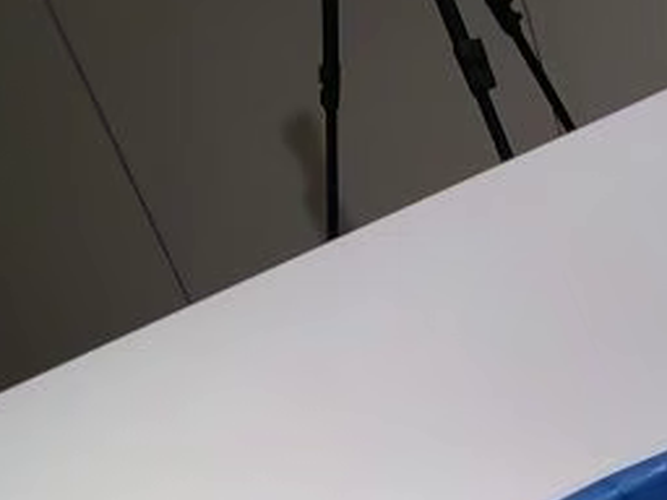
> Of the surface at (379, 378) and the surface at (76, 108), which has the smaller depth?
the surface at (379, 378)
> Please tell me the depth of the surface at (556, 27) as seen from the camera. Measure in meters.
2.24 meters
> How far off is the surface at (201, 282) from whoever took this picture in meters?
2.17 meters
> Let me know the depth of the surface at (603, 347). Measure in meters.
0.61 meters
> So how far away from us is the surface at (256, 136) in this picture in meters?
2.11 meters
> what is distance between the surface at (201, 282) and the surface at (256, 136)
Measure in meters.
0.33 meters
